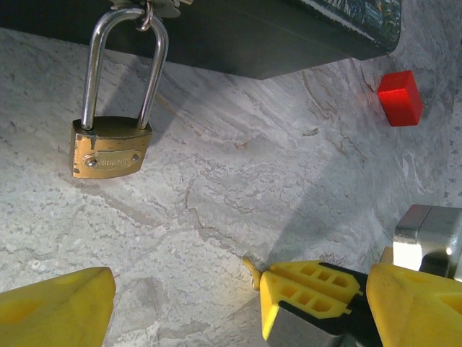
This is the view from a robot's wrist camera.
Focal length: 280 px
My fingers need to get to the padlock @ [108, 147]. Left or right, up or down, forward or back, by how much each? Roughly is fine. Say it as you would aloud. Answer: Five centimetres to the left / three centimetres up / four centimetres forward
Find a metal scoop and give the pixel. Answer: Metal scoop not visible
